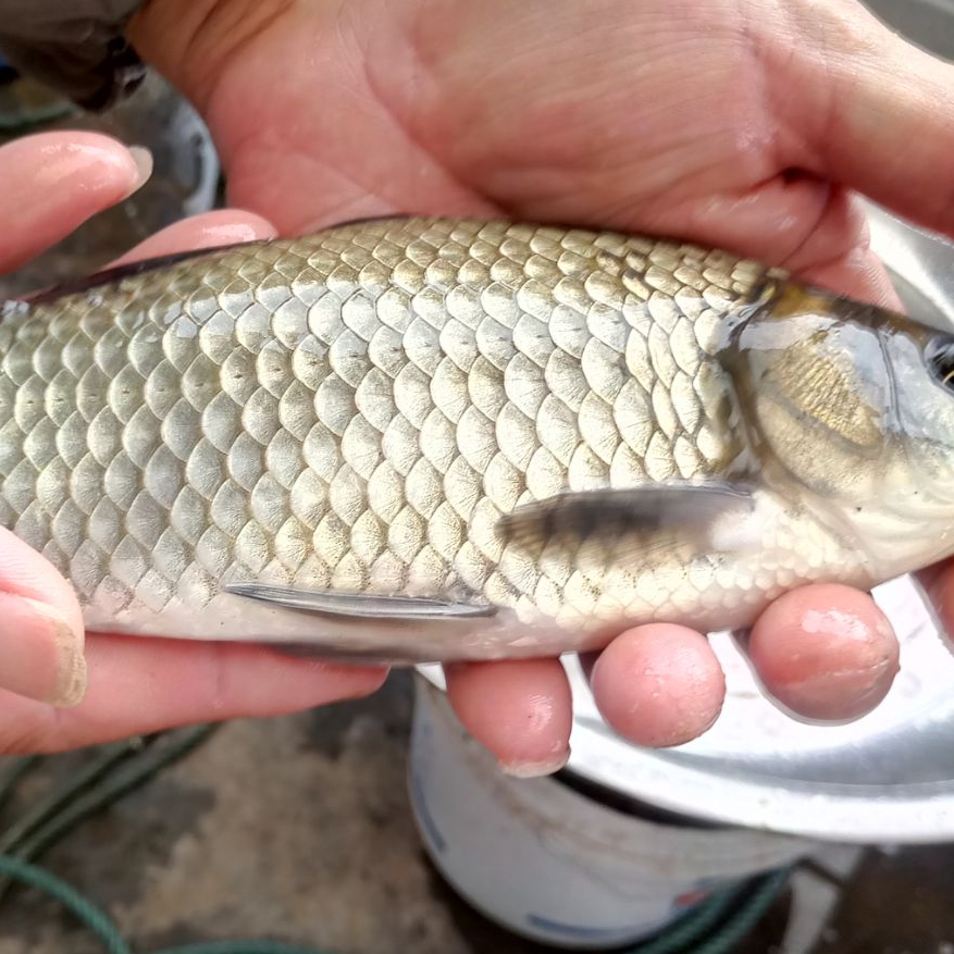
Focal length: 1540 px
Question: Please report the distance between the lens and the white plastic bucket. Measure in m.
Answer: About 0.905 m

